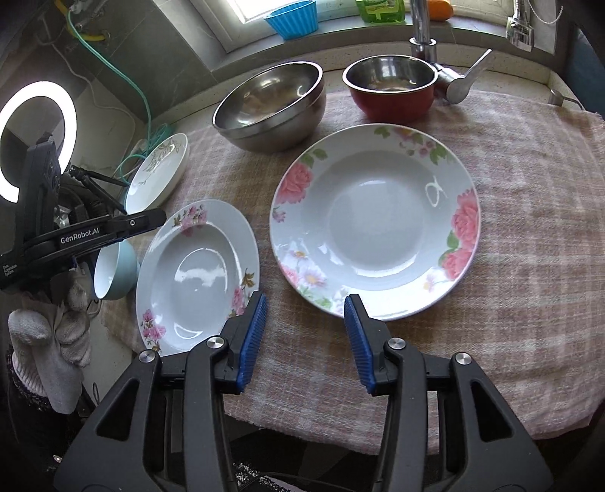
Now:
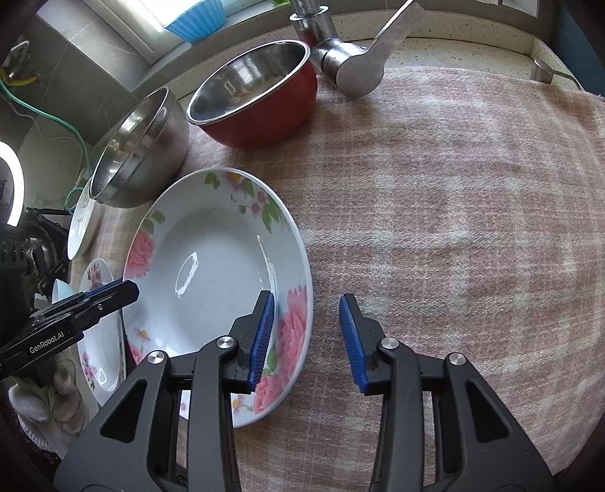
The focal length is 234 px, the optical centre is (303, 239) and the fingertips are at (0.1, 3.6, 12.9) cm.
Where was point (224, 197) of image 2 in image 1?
[393, 144]
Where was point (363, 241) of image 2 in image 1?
[478, 181]
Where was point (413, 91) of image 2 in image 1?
[482, 105]
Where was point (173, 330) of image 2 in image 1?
[332, 250]
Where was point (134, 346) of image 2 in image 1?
[288, 267]
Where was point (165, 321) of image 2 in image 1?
[322, 243]
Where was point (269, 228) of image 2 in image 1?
[436, 163]
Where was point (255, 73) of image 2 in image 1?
[391, 72]
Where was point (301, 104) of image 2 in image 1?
[432, 100]
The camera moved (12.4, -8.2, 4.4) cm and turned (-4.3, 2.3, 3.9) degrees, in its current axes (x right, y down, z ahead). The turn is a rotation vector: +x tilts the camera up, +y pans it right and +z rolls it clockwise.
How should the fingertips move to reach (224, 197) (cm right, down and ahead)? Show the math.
Match in image 1: (393, 144)
Lens distortion: too large to triangulate
Depth: about 15.0 cm
Right of the camera: about -5.3 cm
Down from the camera: about -2.8 cm
Offset = (right, down, depth) - fingertips = (-5.3, -2.8, 15.0) - (0.1, 3.6, 12.9) = (-5.4, -6.4, 2.1) cm
If I closed now, would that point be between the fingertips? no
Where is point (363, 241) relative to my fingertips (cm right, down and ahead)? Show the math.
Match in image 1: (478, 181)
Lens distortion: too large to triangulate
Depth: about 13.6 cm
Right of the camera = (x - centre x) * depth / focal length = (363 - 303) * 13.6 / 234 = 3.5 cm
Down from the camera = (y - centre y) * depth / focal length = (241 - 239) * 13.6 / 234 = 0.1 cm
Offset = (right, down, depth) - fingertips = (3.5, 0.1, 13.6) - (0.1, 3.6, 12.9) = (3.4, -3.5, 0.7) cm
If I closed now, would that point be between the fingertips? no
